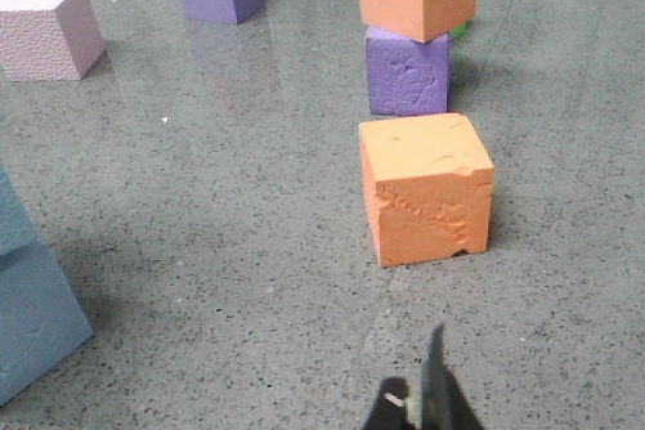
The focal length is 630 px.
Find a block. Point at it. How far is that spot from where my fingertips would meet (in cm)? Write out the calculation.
Where the fingertips would meet: at (424, 424), depth ≈ 11.7 cm
Block: at (428, 165), depth ≈ 32.7 cm
Forward = object depth − fingertip depth = 32.7 − 11.7 = 21.0 cm
Right of the fingertips ≈ 0.7 cm
Down from the fingertips ≈ -7.6 cm
Total distance = √(forward² + right² + down²) = √(21.0² + 0.7² + (-7.6)²) = 22.3 cm
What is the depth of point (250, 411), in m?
0.288
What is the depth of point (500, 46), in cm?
57.5
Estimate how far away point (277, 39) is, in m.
0.593
